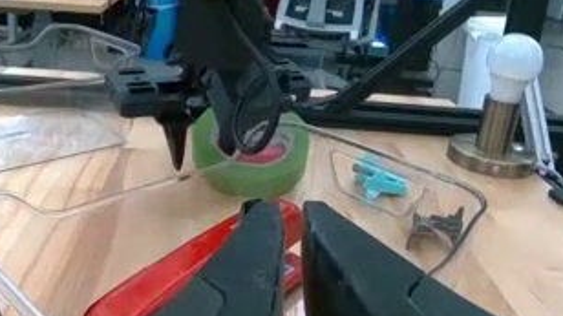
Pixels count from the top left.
Q1. Give me the range from the camera to pixel 476,205.
A1. ~23.7 inches

Q2. What distance is pixel 355,274 from the camera at?
A2. ~3.0 inches

Q3. Please report the distance between the lens and pixel 521,234.
A3. ~21.7 inches

Q4. camera to pixel 512,46 distance pls
A4. ~25.9 inches

Q5. In this picture, how far from the camera is pixel 156,83?
A5. ~18.7 inches

Q6. Which is the more faraway one, pixel 423,64 or pixel 99,236?
A6. pixel 423,64

Q7. What's the 3D distance pixel 512,46 to pixel 521,234?
A7. ~8.7 inches

